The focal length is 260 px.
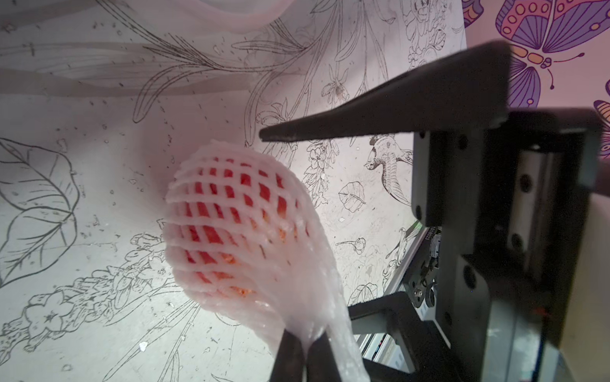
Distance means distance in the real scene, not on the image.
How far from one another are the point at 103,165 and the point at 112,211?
2.5 centimetres

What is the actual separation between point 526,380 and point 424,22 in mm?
389

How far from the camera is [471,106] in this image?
0.072 meters

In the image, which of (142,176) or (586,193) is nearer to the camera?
(586,193)

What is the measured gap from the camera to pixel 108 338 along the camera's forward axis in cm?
15.7

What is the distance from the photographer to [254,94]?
200 millimetres

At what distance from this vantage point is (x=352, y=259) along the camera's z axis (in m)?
0.305

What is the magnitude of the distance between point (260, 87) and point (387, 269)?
0.279 meters

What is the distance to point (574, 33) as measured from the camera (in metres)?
0.402

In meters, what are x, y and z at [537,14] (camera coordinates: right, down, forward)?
(0.380, -0.270, 0.414)

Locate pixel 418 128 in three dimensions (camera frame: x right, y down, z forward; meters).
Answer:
(0.034, -0.018, 0.079)

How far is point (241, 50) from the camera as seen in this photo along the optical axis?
18.9 cm

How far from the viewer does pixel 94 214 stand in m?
0.145

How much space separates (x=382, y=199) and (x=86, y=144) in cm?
29.0

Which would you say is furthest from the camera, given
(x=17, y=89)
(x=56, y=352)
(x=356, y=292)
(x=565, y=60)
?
(x=565, y=60)

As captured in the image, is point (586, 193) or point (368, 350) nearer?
point (586, 193)

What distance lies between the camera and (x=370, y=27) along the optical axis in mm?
279

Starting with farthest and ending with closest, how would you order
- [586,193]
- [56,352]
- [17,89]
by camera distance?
[56,352]
[17,89]
[586,193]

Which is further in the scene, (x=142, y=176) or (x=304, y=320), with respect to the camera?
(x=142, y=176)

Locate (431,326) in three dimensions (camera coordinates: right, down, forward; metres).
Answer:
(0.066, 0.066, 0.137)

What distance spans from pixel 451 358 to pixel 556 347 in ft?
0.125

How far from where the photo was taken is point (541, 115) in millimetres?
77

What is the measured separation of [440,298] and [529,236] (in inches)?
2.00
